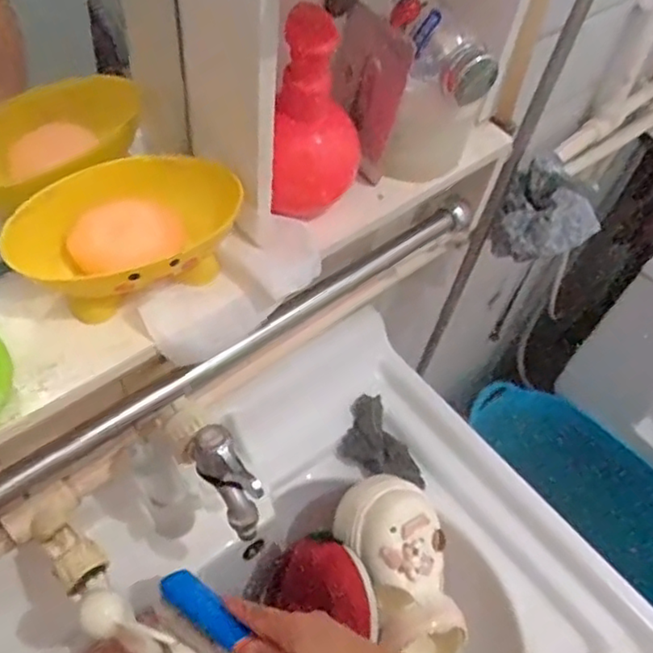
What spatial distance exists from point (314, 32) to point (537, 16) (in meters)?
0.313

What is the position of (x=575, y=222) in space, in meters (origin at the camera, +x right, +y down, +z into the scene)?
(0.235, -0.098, 0.616)

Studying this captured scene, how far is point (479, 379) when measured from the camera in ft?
4.554

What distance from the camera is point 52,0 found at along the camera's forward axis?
28.04 inches

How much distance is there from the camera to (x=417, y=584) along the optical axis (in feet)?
1.908

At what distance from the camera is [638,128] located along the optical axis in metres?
0.967

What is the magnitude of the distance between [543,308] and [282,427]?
749 millimetres

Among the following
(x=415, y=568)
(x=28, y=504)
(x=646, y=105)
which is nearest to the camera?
(x=28, y=504)

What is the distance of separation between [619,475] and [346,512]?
870 millimetres

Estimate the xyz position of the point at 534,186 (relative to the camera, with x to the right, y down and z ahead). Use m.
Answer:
(0.199, -0.134, 0.622)

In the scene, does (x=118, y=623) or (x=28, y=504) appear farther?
(x=28, y=504)

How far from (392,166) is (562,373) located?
974mm

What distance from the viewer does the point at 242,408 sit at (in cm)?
66.4

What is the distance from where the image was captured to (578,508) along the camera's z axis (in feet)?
4.486

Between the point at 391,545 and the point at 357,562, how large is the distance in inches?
1.41

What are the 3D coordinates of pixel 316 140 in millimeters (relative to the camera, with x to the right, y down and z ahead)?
(-6, -110, 380)

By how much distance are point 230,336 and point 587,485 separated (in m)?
1.186

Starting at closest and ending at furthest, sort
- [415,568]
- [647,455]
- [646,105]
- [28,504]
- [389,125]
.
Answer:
[389,125] < [28,504] < [415,568] < [646,105] < [647,455]

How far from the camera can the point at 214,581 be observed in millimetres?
603

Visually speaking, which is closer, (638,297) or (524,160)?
(524,160)

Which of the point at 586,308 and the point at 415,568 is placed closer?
the point at 415,568

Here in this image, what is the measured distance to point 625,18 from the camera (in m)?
0.735

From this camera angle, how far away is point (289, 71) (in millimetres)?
351
